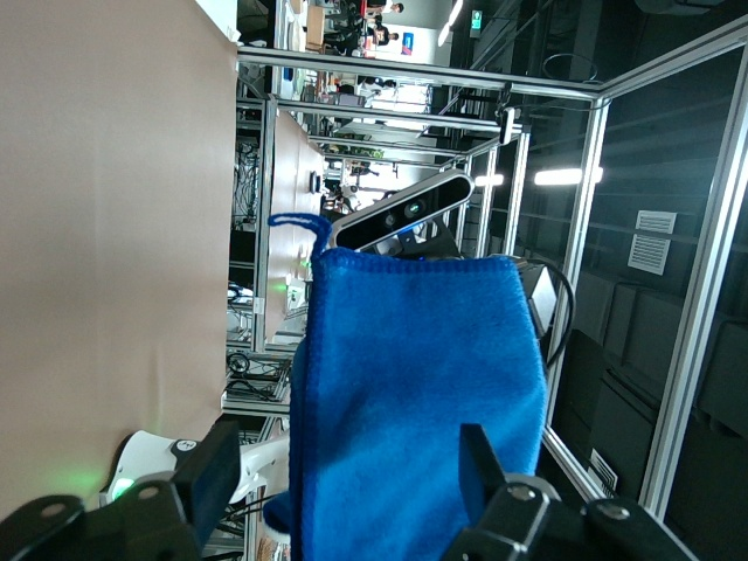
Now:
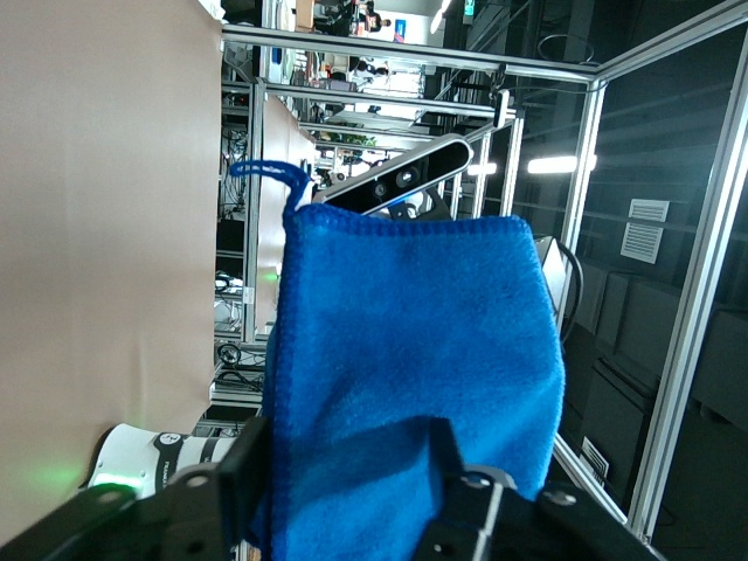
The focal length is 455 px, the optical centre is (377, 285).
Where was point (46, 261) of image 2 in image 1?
[75, 275]
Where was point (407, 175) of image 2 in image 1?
[414, 207]
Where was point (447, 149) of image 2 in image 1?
[450, 183]
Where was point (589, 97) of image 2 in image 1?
[593, 114]
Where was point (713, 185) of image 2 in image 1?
[713, 198]
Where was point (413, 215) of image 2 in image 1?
[420, 240]
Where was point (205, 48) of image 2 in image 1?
[221, 70]
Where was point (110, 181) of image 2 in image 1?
[133, 199]
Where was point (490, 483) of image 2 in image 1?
on the gripper
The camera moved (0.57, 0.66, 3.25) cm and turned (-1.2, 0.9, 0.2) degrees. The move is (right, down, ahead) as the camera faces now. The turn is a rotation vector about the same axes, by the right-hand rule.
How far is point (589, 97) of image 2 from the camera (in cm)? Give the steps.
Same point in image 1: (593, 114)
Lens distortion: small
With the camera's turn undone = (593, 114) rotated by (1.2, -0.9, -0.2) degrees = (585, 104)
Shift in y = 104 − 97 = 7 px, too small to triangulate
Depth by eye ≈ 133.7 cm
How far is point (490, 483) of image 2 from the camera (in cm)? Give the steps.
Same point in image 1: it moves with the camera, so can't triangulate
Depth by eye ≈ 11.3 cm
